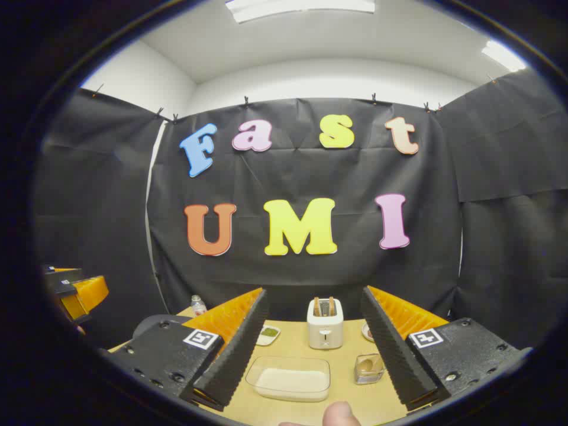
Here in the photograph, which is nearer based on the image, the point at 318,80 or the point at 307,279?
the point at 307,279

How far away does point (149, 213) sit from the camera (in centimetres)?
91.0

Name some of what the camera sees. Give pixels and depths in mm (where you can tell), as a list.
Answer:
- small clear holder [368,367]
- white toaster [325,322]: 522 mm

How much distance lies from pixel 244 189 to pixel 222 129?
0.486 m

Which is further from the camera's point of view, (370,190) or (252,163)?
(252,163)

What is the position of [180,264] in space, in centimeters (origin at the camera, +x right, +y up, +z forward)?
(-60.6, -32.2, 94.4)

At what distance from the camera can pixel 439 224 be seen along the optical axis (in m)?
0.782

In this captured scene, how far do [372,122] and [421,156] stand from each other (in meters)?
0.397

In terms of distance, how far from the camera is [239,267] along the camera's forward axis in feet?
3.093

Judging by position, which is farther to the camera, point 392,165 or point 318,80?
point 318,80

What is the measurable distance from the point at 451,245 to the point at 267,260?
3.394ft

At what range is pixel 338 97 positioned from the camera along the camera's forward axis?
3.538ft

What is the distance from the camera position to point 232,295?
3.006 feet

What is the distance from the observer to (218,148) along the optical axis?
1.047 metres

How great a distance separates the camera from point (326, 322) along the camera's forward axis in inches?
20.62

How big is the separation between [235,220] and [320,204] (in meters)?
0.457

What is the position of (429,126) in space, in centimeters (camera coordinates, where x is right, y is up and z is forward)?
(95.5, 69.3, 87.4)

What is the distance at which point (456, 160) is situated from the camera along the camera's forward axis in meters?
0.754
